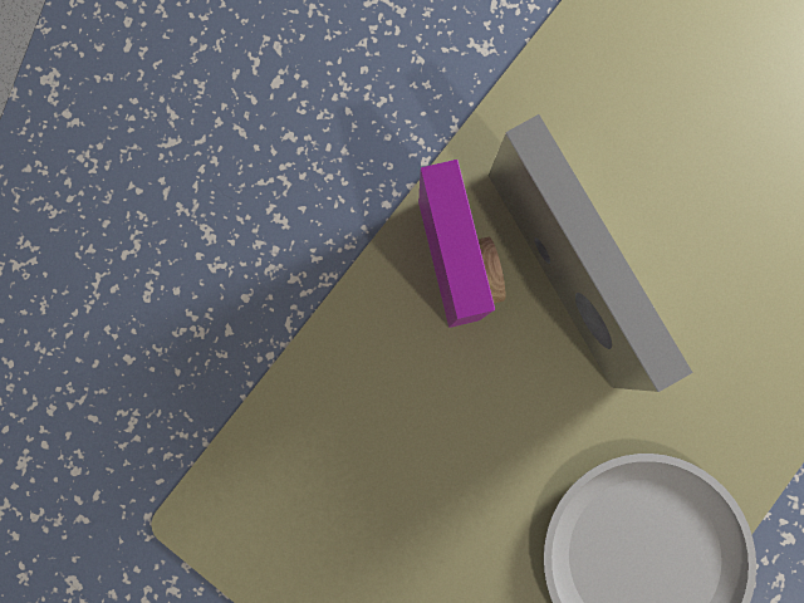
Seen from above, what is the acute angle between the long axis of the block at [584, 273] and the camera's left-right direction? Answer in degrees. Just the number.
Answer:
61
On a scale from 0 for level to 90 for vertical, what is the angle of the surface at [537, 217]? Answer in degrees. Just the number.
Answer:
90
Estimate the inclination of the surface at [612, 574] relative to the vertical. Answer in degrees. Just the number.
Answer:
90
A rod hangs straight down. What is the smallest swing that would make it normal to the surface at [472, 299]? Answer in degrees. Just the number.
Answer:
0
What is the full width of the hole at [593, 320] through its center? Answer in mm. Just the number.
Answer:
38
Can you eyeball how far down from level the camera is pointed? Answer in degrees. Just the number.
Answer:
84
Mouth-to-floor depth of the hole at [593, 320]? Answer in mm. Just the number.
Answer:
8
